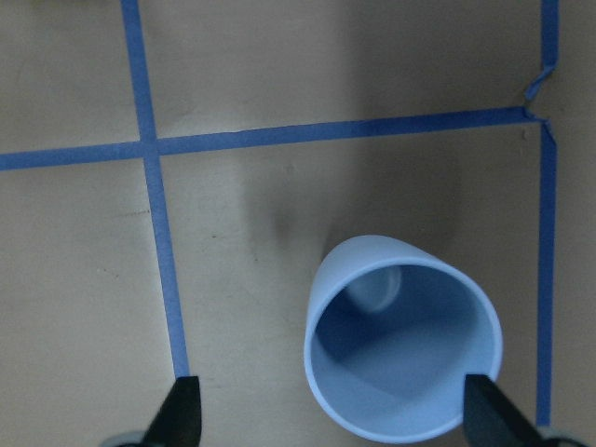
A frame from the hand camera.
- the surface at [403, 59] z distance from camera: 24.9 cm
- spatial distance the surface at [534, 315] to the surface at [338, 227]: 14.0 cm
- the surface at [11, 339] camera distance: 28.1 cm
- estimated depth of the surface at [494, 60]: 25.0 cm
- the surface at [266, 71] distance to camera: 25.0 cm
